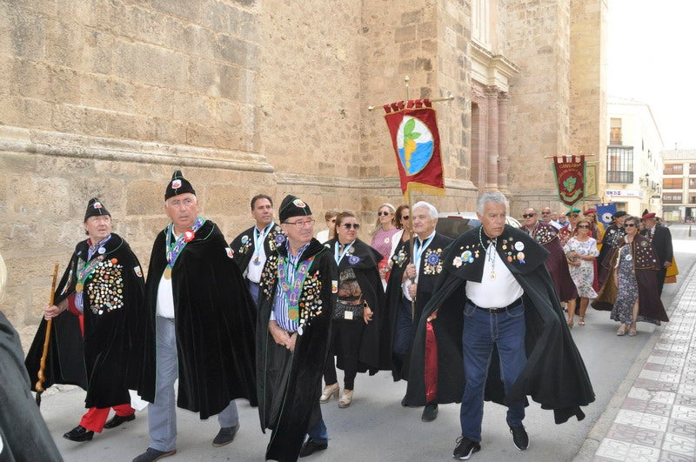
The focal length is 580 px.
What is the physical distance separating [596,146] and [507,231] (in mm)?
22999

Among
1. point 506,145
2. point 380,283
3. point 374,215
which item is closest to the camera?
point 380,283

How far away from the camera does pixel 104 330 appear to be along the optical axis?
4.26 meters

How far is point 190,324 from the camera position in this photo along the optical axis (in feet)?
12.5

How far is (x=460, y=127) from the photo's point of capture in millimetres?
13070

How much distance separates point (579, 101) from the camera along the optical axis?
81.6ft

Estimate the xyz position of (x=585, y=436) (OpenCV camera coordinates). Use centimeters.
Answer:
(176, 152, 429)

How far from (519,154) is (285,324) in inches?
738

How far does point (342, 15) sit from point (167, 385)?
10.6 m

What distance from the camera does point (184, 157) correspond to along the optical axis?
6.59m

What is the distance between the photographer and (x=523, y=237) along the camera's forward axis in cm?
403

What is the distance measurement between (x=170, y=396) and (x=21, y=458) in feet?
8.55

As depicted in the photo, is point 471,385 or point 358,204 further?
point 358,204

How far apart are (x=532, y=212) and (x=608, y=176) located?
4765 centimetres

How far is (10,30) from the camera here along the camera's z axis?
5211 millimetres

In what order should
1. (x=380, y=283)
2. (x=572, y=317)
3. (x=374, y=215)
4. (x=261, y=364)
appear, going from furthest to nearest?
1. (x=374, y=215)
2. (x=572, y=317)
3. (x=380, y=283)
4. (x=261, y=364)

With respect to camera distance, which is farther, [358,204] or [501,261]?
[358,204]

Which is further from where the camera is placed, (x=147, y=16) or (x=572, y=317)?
(x=572, y=317)

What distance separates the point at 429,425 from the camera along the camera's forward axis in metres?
4.60

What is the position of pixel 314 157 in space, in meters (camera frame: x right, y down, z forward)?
(-0.71, -1.56, 12.34)

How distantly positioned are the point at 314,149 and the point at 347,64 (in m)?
2.13

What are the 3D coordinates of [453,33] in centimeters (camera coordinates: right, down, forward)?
(233, -435, 1276)

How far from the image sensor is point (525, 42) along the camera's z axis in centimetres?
2061
